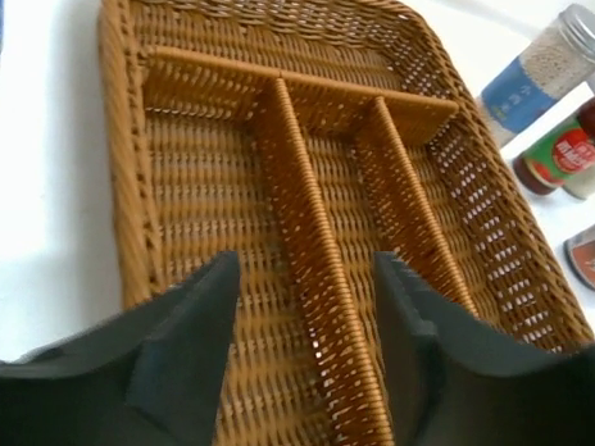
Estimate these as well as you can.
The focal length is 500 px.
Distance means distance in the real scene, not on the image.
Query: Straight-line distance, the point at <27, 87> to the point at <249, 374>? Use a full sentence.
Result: In the real scene, the point at <27, 87> and the point at <249, 374> are separated by 21.8 cm, point to point.
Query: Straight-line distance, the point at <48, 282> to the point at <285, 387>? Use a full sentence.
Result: In the real scene, the point at <48, 282> and the point at <285, 387> are separated by 13.4 cm, point to point.
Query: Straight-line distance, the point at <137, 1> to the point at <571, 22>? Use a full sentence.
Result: In the real scene, the point at <137, 1> and the point at <571, 22> are separated by 34.9 cm, point to point.
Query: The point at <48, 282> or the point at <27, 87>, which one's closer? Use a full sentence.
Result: Between the point at <48, 282> and the point at <27, 87>, the nearer to the camera turns out to be the point at <48, 282>.
